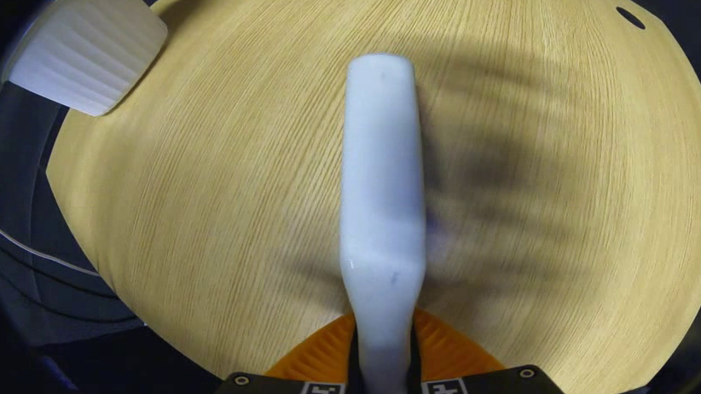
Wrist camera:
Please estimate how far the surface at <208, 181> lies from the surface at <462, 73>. 184 mm
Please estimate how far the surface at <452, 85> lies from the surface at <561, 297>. 160 mm
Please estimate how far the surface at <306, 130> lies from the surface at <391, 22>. 110 mm
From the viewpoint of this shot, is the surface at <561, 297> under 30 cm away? Yes
